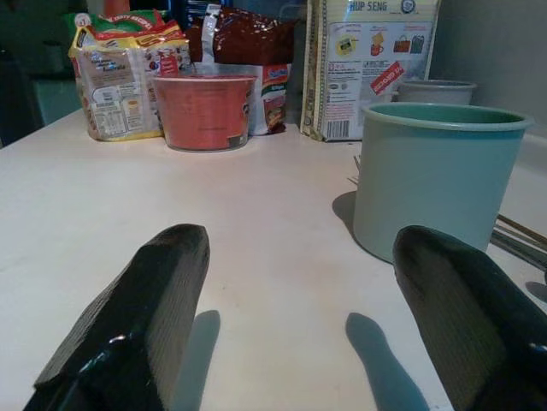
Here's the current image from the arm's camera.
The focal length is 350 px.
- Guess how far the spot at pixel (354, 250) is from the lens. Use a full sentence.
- The spot at pixel (354, 250) sits 207 mm from the camera.
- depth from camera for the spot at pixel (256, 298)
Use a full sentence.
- The scene depth at the spot at pixel (256, 298) is 166 mm.
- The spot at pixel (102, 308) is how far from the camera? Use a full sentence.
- Along the camera's viewing axis, the spot at pixel (102, 308) is 63 mm out.
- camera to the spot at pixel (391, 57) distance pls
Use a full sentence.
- The camera sees the spot at pixel (391, 57) at a depth of 430 mm.
